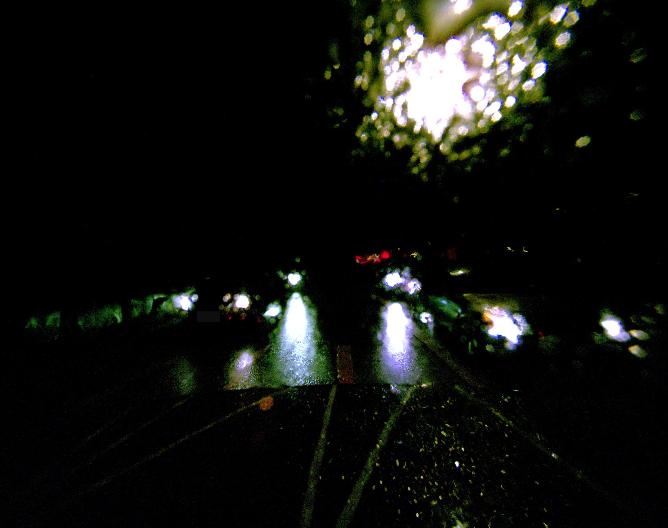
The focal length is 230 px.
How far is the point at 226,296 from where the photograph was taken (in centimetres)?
546

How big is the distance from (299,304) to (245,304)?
4728 millimetres

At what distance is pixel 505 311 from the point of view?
3692 millimetres

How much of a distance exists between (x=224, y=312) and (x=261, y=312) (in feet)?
3.80

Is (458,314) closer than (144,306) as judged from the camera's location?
Yes

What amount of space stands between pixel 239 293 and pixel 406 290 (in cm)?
685

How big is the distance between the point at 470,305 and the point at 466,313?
10.5 inches

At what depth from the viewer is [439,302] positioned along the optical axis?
16.0 feet

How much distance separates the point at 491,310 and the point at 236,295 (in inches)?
203

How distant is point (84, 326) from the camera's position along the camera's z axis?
5336 millimetres

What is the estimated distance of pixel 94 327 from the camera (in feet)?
18.2

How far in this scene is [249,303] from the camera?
220 inches

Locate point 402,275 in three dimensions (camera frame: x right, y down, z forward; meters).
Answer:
(3.04, 0.41, 10.56)

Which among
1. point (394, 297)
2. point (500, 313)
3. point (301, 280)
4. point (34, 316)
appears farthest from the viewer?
point (301, 280)

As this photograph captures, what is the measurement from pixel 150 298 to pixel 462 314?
28.3 ft

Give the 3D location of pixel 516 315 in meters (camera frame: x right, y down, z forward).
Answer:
(2.63, 0.71, 3.41)

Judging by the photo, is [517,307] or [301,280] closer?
[517,307]

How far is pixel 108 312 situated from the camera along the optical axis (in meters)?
5.92

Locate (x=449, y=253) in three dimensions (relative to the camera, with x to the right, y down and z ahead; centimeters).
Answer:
(1532, -178, 3157)

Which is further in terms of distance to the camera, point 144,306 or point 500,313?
point 144,306

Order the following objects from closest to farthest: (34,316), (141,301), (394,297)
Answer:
(34,316) < (141,301) < (394,297)

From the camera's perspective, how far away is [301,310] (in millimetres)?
8789

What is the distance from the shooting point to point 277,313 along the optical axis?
8422mm
